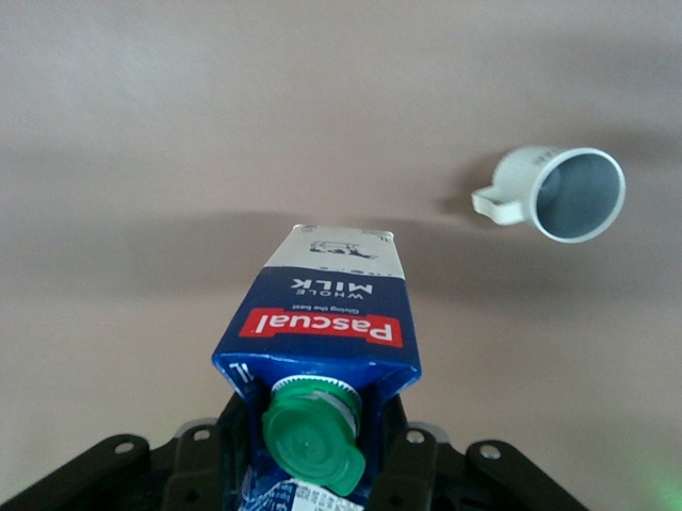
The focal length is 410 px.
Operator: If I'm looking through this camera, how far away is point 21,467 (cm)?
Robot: About 52.5 centimetres
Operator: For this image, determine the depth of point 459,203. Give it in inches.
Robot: About 17.6 inches
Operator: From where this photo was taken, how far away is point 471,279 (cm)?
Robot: About 47.5 centimetres
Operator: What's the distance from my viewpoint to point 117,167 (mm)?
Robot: About 416 millimetres
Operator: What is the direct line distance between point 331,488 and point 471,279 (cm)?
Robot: About 38.3 centimetres
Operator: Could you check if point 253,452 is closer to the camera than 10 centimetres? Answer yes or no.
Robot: No
